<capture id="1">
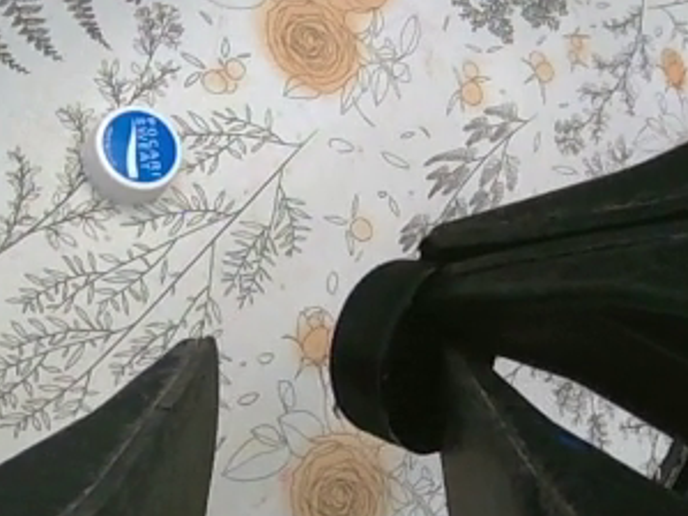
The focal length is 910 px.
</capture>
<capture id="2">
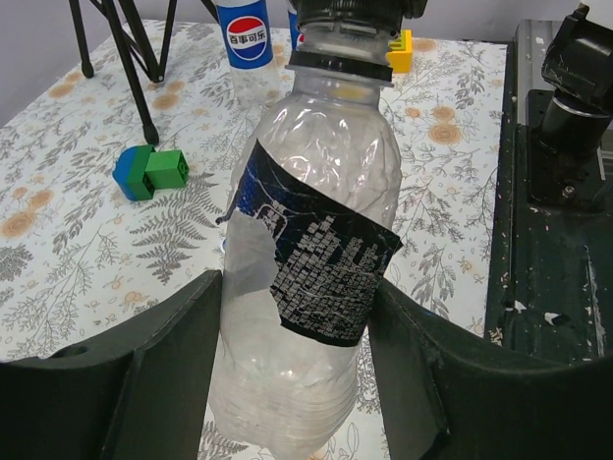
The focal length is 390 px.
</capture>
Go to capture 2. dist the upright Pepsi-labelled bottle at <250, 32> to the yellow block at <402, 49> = 23 cm
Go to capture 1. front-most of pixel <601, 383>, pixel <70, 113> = pixel <601, 383>
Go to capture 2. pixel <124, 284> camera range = 39 cm
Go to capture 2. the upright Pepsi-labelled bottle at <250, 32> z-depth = 45 cm
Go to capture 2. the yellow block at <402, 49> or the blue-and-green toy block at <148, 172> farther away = the yellow block
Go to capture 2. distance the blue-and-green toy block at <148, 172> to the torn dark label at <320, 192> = 39 cm
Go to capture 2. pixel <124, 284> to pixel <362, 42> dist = 36 cm
